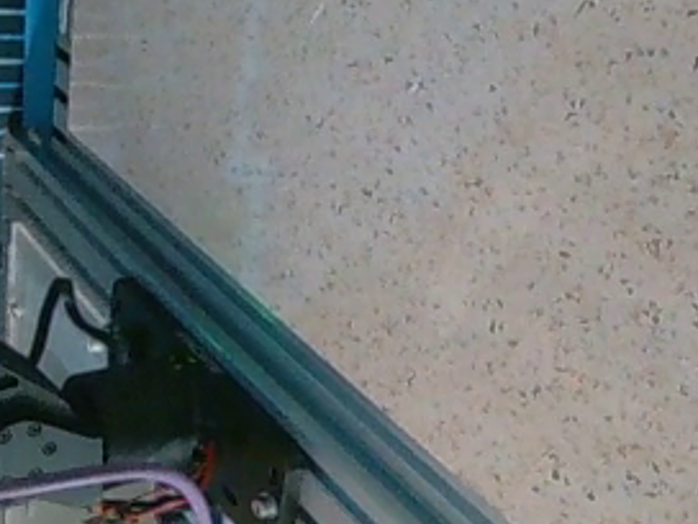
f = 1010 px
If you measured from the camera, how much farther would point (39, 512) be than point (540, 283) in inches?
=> approximately 19.5 inches
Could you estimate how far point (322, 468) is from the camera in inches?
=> approximately 18.9 inches
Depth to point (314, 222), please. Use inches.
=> approximately 18.0 inches
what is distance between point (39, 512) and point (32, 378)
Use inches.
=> approximately 15.6 inches
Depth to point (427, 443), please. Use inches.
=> approximately 16.2 inches
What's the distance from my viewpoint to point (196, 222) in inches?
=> approximately 21.7 inches
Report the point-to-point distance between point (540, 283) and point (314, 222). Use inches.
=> approximately 5.5 inches
